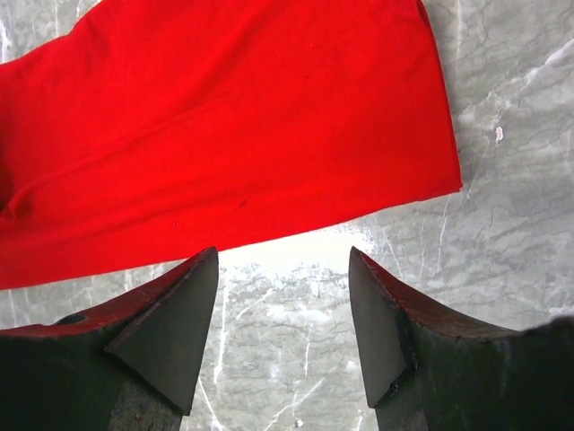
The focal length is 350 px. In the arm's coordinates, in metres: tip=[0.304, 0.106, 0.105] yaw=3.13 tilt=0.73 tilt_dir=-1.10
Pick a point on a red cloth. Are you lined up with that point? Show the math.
Red cloth: pixel (176, 127)
Spot straight below the gripper: (341, 210)
Error right in the image: about -0.125 m
Error up in the image: about 0.053 m
Image right, in the arm's axes = (cos(yaw), sin(yaw)) = (cos(3.13), sin(3.13)) = (-1.000, 0.012)
Image up, in the arm's axes = (-sin(yaw), cos(yaw)) = (-0.012, -1.000)
Move = error right * image right + error up * image up = -0.125 * (-1.000, 0.012) + 0.053 * (-0.012, -1.000) = (0.124, -0.054) m
Goal = tip + move = (0.304, 0.106) + (0.124, -0.054) = (0.428, 0.052) m
Distance to move = sqrt(0.124^2 + (-0.054)^2) = 0.135 m
Lined up (within 0.02 m)? 0.135 >= 0.02, so no
